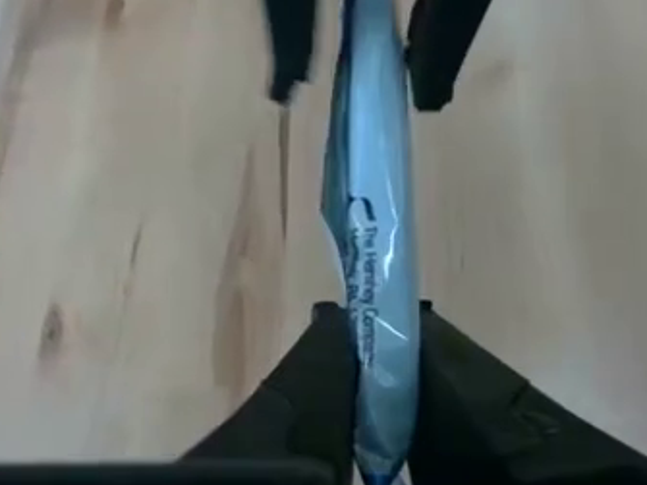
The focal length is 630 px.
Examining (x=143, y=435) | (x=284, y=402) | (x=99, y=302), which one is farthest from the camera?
(x=99, y=302)

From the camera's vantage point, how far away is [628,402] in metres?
0.174

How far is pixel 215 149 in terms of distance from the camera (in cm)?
23.5

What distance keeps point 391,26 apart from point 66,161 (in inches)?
7.37

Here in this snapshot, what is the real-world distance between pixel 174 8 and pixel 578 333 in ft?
0.678

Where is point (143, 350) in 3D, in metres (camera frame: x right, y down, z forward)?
(-0.060, 0.036, 0.209)

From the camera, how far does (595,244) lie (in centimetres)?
19.3

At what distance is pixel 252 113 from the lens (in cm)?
23.8

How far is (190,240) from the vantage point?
22.2cm

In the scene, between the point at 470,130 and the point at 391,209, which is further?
the point at 470,130

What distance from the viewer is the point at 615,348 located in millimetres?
180

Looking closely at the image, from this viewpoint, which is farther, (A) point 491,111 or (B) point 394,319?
(A) point 491,111

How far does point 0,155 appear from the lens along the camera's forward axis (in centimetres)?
25.5

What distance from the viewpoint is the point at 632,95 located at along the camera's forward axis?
20.9 cm

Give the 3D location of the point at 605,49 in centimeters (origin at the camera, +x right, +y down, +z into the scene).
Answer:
(9.9, -6.8, 21.8)

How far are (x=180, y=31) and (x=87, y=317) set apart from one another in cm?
12.5

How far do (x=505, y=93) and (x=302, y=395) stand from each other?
6.91 inches

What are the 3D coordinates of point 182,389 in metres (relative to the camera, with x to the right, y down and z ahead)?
(-0.045, 0.047, 0.201)

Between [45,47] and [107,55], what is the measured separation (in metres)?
0.033

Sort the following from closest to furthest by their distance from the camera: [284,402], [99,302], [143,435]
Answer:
[284,402]
[143,435]
[99,302]

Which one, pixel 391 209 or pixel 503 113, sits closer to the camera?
pixel 391 209

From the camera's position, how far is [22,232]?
23.8cm

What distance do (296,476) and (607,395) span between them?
0.542 ft
